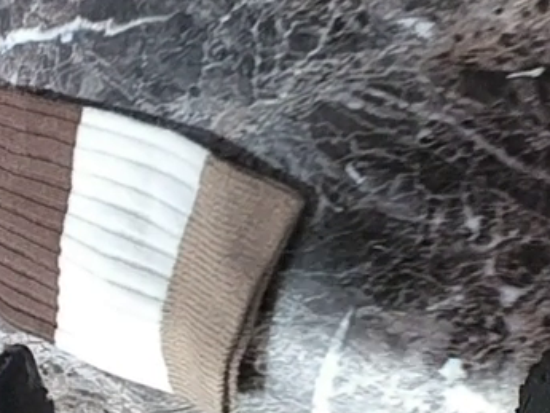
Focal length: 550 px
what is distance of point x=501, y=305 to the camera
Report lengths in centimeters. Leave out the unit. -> 12.9
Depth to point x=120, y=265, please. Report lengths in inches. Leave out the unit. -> 6.4
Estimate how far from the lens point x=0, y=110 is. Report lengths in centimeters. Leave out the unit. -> 17.1
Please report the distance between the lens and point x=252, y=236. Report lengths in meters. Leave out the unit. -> 0.146
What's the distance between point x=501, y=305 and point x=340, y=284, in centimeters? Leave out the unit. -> 4.2
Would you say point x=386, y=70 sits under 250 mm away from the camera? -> yes
